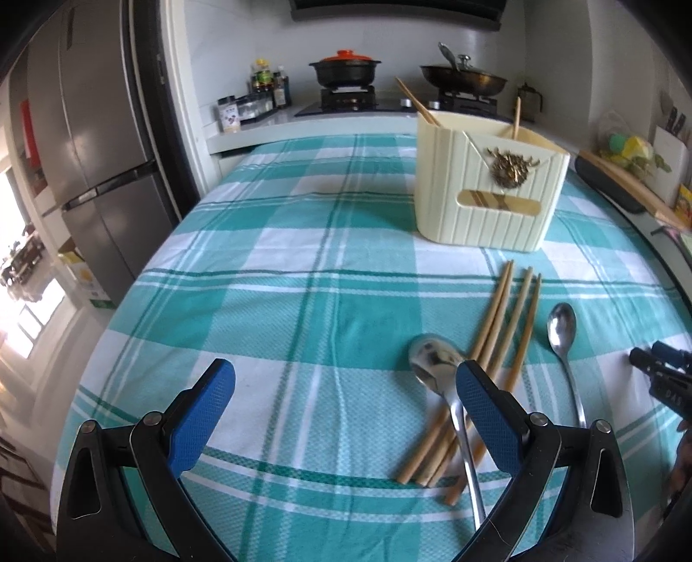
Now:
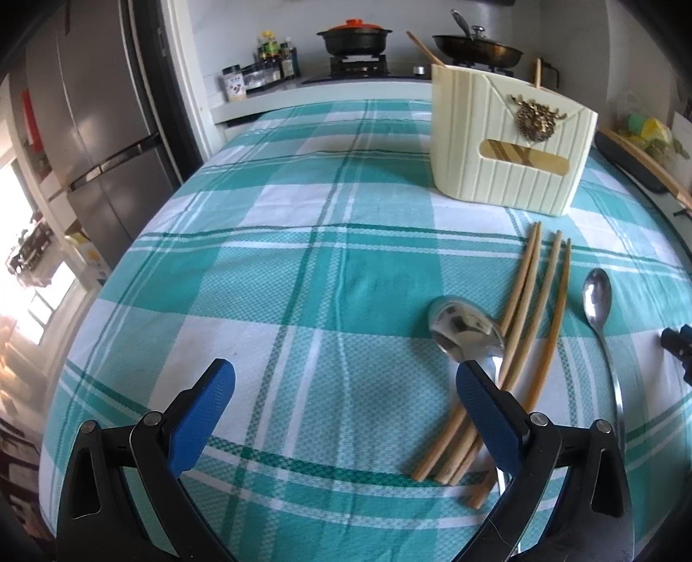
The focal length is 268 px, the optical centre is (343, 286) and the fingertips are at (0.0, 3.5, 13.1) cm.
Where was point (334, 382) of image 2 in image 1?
[333, 408]
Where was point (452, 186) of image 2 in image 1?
[432, 231]
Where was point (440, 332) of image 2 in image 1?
[418, 365]
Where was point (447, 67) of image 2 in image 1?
[431, 117]
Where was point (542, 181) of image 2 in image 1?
[515, 222]
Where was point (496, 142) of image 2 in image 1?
[473, 191]
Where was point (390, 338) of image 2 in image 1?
[377, 371]
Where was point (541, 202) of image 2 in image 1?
[515, 241]
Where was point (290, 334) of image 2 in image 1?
[294, 369]
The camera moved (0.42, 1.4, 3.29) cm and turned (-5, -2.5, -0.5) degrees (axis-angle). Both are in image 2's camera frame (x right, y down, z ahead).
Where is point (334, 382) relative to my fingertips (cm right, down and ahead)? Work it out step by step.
In image 1: (333, 408)
Lens distortion: too large to triangulate
Depth by eye ≈ 13.2 cm
Right of the camera ≈ -0.5 cm
Down from the camera ≈ 5.0 cm
From the fingertips = (right, down, depth) − fingertips = (-0.5, 5.0, 13.2) − (0.0, 3.5, 13.1) = (-0.5, 1.5, 0.1) cm
Would the fingertips close on that exact spot? maybe
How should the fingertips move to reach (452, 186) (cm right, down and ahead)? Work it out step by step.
In image 1: (432, 231)
Lens distortion: too large to triangulate
Depth by eye ≈ 22.3 cm
Right of the camera ≈ 10.1 cm
Down from the camera ≈ -9.3 cm
From the fingertips = (right, down, depth) − fingertips = (10.1, -9.3, 22.3) − (0.0, 3.5, 13.1) = (10.1, -12.8, 9.2) cm
Would the fingertips close on that exact spot? no
